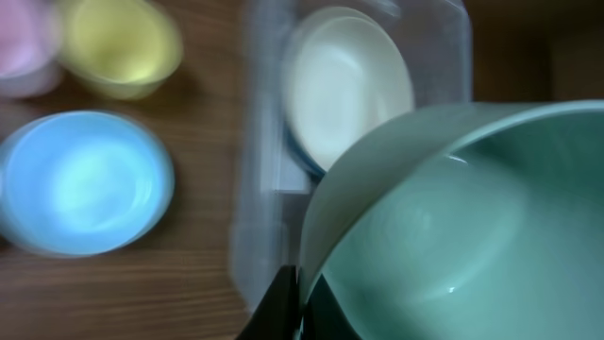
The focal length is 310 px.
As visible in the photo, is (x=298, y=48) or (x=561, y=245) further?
(x=298, y=48)

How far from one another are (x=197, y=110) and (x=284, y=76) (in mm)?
118

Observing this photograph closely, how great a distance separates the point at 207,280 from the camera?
1.112 feet

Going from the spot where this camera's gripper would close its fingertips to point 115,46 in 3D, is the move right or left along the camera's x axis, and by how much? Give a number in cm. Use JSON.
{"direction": "left", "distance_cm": 15.5}

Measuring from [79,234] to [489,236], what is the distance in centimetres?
31.7

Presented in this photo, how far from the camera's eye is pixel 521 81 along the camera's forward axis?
71.3 centimetres

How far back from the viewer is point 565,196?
4.87 inches

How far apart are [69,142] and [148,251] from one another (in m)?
0.13

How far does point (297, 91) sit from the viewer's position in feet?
1.23

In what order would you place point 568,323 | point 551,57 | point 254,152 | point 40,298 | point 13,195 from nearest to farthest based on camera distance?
point 568,323 < point 13,195 < point 40,298 < point 254,152 < point 551,57

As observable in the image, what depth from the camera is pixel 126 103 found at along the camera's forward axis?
1.026ft

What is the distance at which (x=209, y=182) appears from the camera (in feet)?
1.14

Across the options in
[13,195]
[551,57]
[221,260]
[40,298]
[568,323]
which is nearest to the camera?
[568,323]

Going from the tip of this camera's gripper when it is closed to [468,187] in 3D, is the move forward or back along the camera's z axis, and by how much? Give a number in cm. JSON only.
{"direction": "forward", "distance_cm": 3.4}

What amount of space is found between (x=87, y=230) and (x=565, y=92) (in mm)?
915

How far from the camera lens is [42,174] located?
0.27 meters

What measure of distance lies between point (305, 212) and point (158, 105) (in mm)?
216

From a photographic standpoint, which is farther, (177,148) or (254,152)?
(254,152)

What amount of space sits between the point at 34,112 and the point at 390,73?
40.1 centimetres

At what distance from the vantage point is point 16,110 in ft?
0.88

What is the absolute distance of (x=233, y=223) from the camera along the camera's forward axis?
14.08 inches

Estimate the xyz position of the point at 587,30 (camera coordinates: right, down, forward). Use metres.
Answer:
(0.596, -0.293, 0.637)

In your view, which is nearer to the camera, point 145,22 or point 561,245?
point 561,245

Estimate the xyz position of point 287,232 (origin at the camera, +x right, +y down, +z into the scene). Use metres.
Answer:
(-0.019, 0.079, 0.391)

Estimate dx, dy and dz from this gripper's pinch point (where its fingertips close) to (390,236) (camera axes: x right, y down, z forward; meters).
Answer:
(0.038, -0.006, 0.035)

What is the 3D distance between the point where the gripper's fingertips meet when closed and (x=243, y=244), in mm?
281

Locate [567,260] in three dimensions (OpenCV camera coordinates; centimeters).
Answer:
(11.0, 3.7, 12.6)
